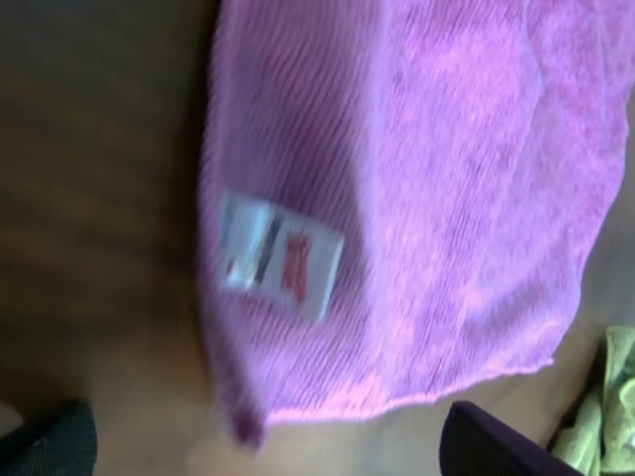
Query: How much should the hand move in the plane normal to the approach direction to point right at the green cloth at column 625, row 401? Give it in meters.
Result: right by 0.310 meters and down by 0.212 meters
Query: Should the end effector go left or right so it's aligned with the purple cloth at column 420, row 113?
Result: right
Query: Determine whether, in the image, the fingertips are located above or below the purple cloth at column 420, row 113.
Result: below
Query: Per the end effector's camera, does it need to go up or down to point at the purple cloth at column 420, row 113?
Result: up
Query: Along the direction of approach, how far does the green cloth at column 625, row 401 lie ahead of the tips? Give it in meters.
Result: about 0.233 meters
